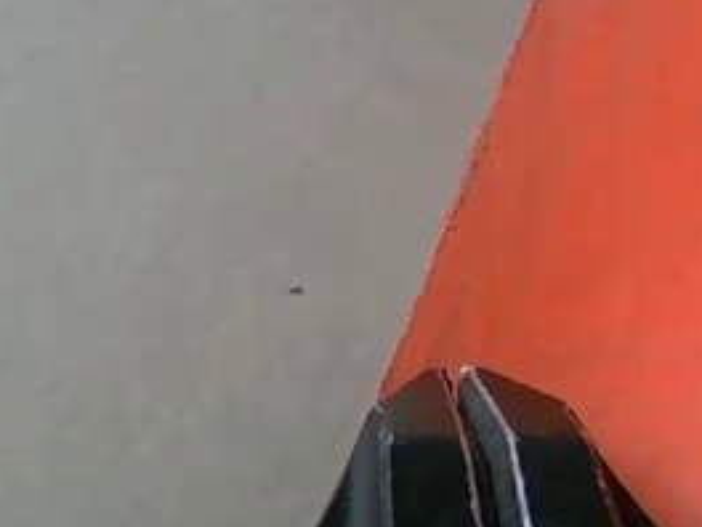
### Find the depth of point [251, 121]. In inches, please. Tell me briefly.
Measured from the camera, point [251, 121] is 5.0 in away.

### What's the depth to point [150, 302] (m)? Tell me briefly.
In camera coordinates, point [150, 302] has a depth of 0.112 m.

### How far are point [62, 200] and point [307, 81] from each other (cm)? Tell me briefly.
The Euclidean distance from point [62, 200] to point [307, 81] measures 3.2 cm.

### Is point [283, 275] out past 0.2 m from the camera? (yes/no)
no

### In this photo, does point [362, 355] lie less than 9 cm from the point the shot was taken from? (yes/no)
no

